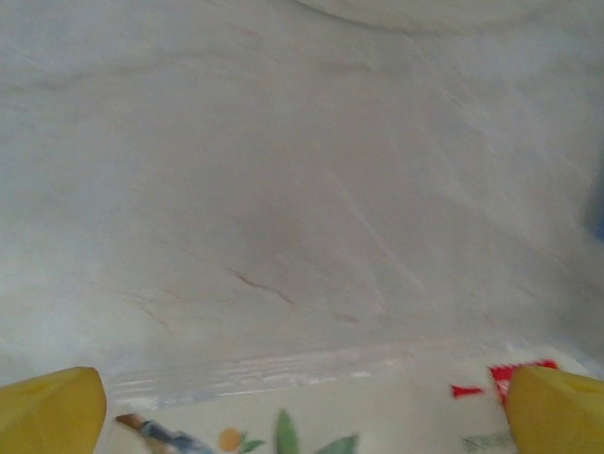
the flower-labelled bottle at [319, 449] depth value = 14.4cm
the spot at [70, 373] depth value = 8.5cm
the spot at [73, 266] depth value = 14.3cm
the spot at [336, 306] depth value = 14.9cm
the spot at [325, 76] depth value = 14.9cm
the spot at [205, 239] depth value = 14.6cm
